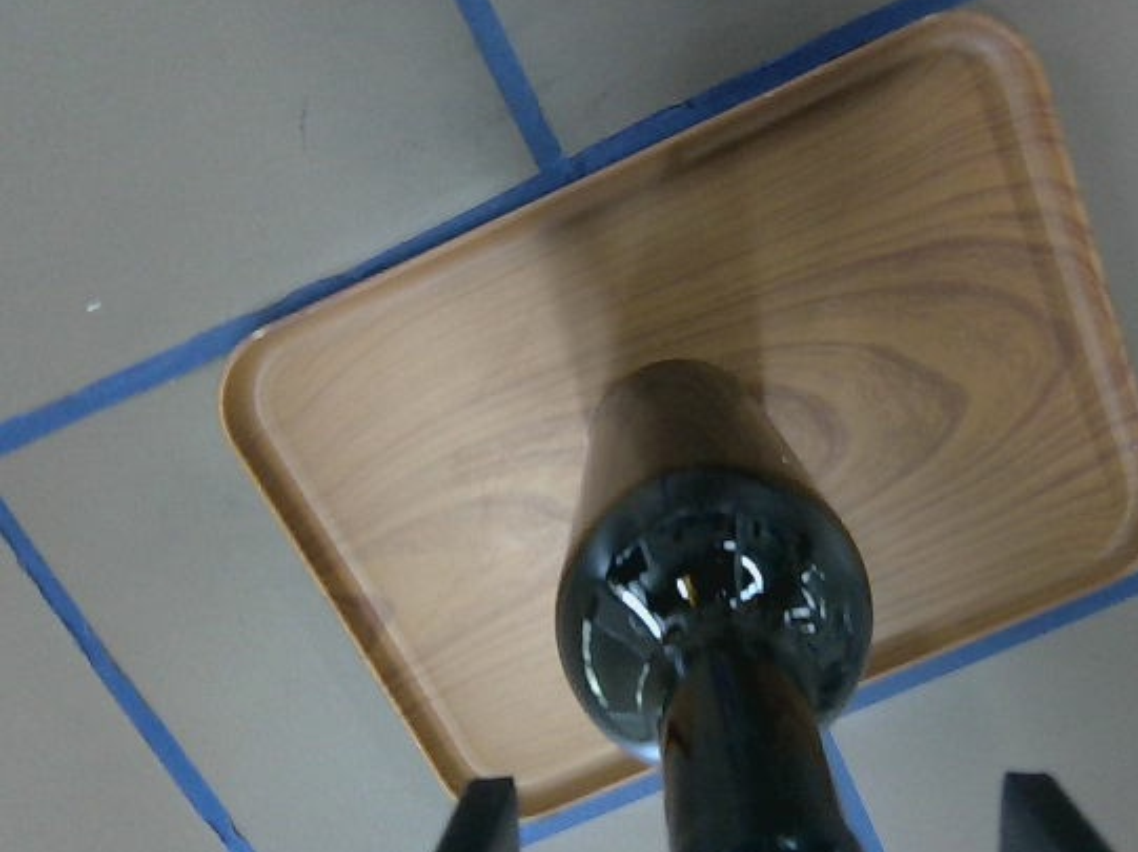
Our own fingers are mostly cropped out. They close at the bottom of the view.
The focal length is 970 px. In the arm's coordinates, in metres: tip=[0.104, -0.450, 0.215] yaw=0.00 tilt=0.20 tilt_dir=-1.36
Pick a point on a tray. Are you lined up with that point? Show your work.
Tray: pixel (867, 242)
Where the gripper would land: (754, 815)
Error right in the image ≈ 0.065 m
Error up in the image ≈ 0.076 m
Image right, in the arm's axes = (cos(yaw), sin(yaw)) = (cos(0.00), sin(0.00)) = (1.000, 0.000)
Image up, in the arm's axes = (-sin(yaw), cos(yaw)) = (0.000, 1.000)
Move = error right * image right + error up * image up = 0.065 * (1.000, 0.000) + 0.076 * (0.000, 1.000) = (0.065, 0.076) m
New position = tip + move = (0.104, -0.450) + (0.065, 0.076) = (0.169, -0.374) m
Distance to move = sqrt(0.065^2 + 0.076^2) = 0.100 m
Lined up (within 0.02 m)? 0.100 >= 0.02, so no
